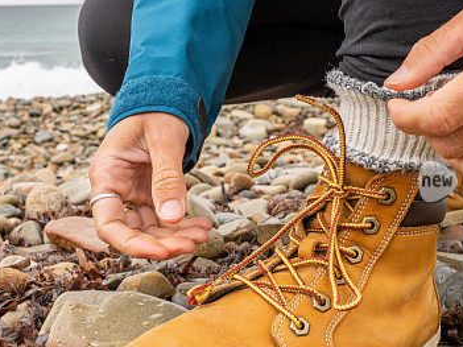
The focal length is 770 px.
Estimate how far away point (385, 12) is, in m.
0.563
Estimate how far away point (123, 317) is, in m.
0.727
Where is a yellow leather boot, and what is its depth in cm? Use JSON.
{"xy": [282, 331], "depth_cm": 60.1}
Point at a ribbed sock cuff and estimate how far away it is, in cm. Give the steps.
Location: (380, 127)
Edges: (326, 82), (438, 172)
Size in the image = sqrt((438 - 326)**2 + (172 - 82)**2) = 144 px
Actual size ~ 11.1 cm
Distance from the camera = focal length * actual size / size in the image = 770 * 11.1 / 144 = 59.4 cm
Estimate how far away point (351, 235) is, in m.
0.639
